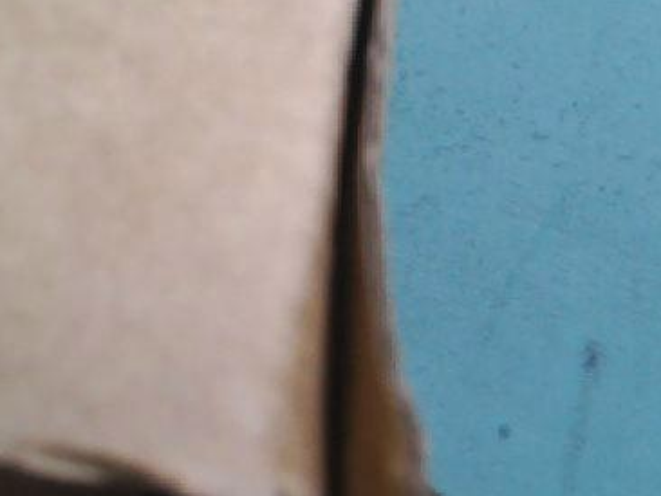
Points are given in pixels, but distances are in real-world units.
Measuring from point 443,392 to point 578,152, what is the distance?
99mm

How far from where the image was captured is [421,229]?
0.287m

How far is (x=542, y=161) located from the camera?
304 mm

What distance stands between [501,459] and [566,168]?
101mm

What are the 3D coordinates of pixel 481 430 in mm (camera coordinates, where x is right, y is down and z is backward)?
(43, 52, -264)

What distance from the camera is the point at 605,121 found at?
1.029 ft

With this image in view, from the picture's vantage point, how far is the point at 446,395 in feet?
0.875

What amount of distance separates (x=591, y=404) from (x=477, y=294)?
0.045 meters

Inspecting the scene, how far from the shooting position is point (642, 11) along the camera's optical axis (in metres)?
0.336

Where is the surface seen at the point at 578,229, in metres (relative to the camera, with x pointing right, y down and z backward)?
(0.080, -0.006, -0.295)

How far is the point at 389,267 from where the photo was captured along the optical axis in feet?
0.909

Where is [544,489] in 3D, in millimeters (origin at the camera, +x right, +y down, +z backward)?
(60, 68, -260)

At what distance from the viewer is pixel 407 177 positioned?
0.293 metres

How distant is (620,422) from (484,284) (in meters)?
0.055

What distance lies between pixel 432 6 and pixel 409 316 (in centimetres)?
11.9

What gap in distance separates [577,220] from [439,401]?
78mm

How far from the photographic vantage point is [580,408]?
0.891 ft

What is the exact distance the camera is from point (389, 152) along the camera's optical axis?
29.6 cm
